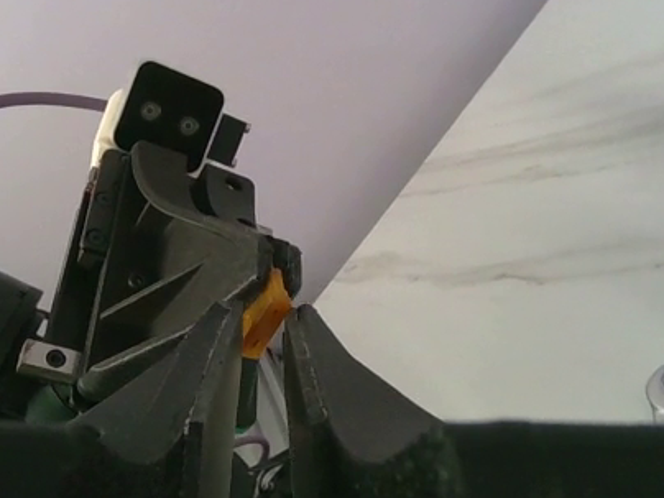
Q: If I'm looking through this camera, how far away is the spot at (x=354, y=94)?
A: 72.7 cm
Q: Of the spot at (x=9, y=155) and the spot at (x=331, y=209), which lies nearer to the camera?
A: the spot at (x=9, y=155)
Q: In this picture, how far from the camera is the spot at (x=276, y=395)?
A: 69.4 cm
